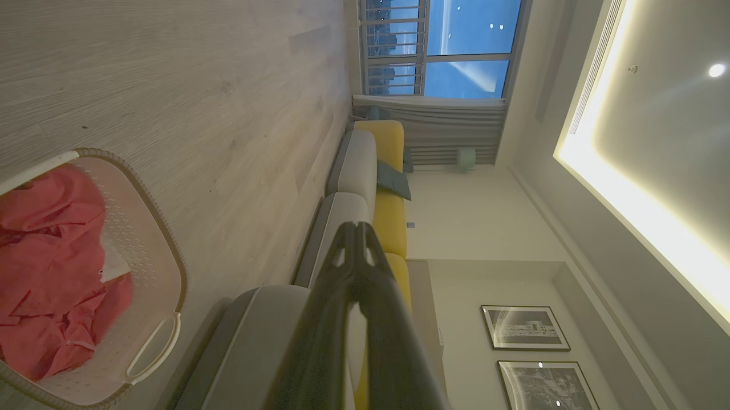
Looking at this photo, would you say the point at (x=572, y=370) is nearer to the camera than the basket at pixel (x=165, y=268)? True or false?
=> False.
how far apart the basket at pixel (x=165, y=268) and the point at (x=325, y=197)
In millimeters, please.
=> Approx. 1751 mm.
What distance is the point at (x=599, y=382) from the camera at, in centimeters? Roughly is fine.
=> Approx. 219 cm.
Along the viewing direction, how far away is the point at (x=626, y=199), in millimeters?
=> Approx. 2664 mm.
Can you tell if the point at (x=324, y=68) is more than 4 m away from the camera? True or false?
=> False.
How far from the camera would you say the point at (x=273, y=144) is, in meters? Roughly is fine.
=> Approx. 1.23 m.
